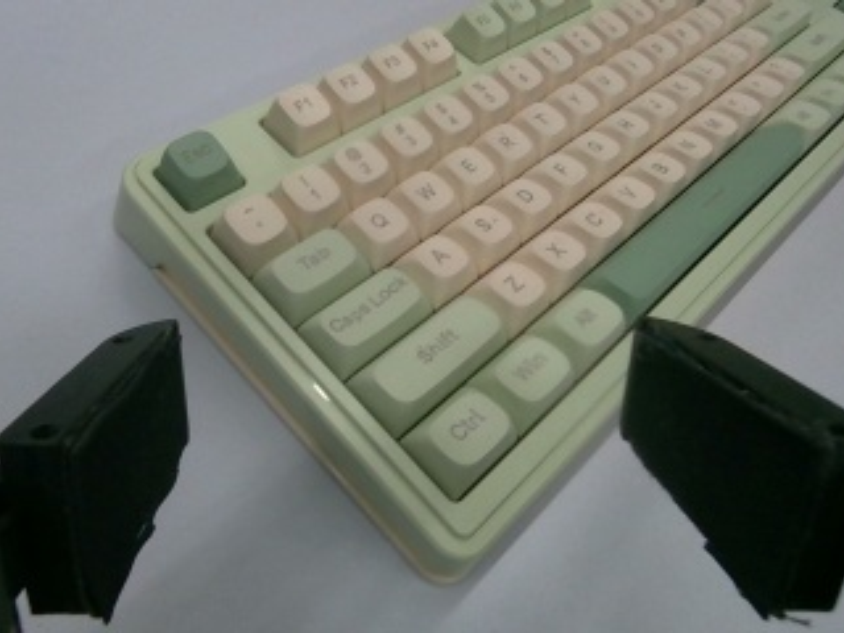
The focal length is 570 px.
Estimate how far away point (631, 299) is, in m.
0.154
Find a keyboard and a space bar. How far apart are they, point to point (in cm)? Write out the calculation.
Keyboard: at (528, 180), depth: about 17.7 cm
Space bar: at (660, 251), depth: about 16.5 cm
Gap across the image: about 4.2 cm
Depth gap = 17.7 - 16.5 = 1.2 cm
Total distance = sqrt(gap across the image^2 + depth gap^2) = sqrt(4.2^2 + 1.2^2) = 4.4 cm
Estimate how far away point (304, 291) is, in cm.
14.4
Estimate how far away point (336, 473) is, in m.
0.145
